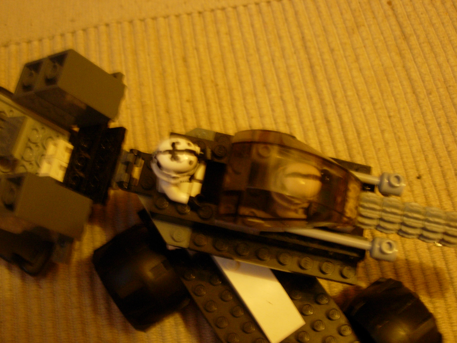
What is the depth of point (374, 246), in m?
0.184
